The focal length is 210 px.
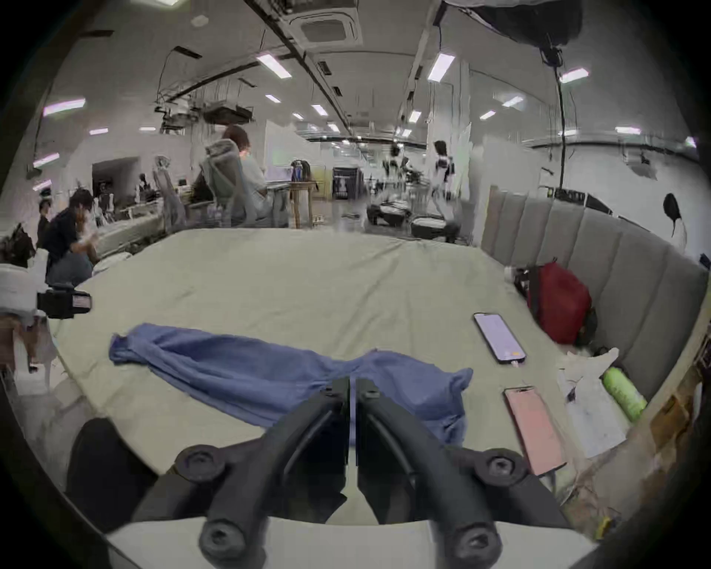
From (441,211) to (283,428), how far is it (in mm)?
3241

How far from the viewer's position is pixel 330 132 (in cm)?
626.0

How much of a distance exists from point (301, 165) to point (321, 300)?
1952mm

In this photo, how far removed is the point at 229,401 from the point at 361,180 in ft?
24.62

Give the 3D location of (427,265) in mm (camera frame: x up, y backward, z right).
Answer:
(73, -750, 265)

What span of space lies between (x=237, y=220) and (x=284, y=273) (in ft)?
3.53

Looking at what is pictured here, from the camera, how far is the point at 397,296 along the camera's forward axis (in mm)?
532

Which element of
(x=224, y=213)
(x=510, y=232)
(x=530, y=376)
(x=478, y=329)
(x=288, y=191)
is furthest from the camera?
(x=288, y=191)

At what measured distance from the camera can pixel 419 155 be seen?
611.9 cm

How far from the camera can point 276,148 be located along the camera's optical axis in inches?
231.71

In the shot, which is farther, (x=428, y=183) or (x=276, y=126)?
(x=276, y=126)

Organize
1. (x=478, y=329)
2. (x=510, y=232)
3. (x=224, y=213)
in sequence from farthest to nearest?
1. (x=224, y=213)
2. (x=510, y=232)
3. (x=478, y=329)

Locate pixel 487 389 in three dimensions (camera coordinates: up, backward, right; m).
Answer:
(-0.173, -0.275, 0.216)

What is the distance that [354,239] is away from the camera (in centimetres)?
98.3

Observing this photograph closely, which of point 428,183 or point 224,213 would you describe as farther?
point 428,183

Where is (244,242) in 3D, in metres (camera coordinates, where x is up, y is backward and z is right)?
(0.198, -0.887, -0.517)

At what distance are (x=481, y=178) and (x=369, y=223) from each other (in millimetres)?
2151

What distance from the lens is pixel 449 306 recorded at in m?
0.50

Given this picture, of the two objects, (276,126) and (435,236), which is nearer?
(435,236)

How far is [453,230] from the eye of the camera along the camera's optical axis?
106.91 inches

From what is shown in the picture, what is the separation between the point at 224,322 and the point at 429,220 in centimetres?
305.6

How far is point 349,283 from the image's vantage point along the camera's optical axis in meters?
0.58

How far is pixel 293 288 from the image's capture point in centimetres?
53.3
